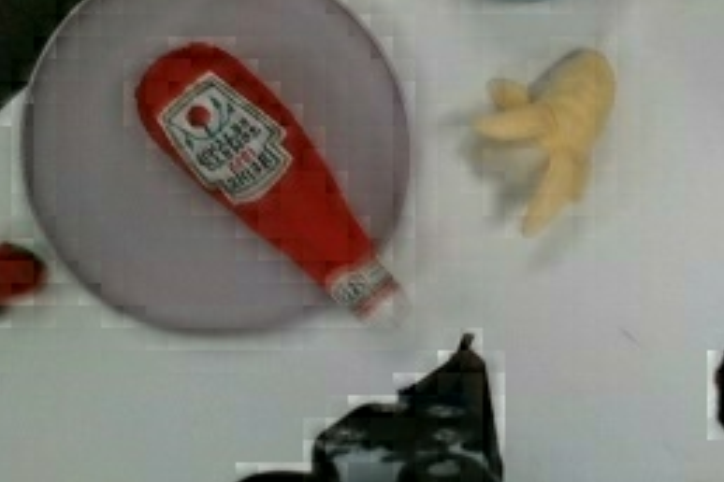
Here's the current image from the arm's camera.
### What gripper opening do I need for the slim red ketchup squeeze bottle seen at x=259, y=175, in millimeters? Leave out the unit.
61

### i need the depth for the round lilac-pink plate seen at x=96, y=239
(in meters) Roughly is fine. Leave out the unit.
0.55

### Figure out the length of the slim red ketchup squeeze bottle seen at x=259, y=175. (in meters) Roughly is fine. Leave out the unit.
0.21

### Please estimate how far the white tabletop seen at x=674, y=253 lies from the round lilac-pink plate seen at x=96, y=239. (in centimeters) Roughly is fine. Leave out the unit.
37

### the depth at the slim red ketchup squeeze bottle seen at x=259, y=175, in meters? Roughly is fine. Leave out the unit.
0.51

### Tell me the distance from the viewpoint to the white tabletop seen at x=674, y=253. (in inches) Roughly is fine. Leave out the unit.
22

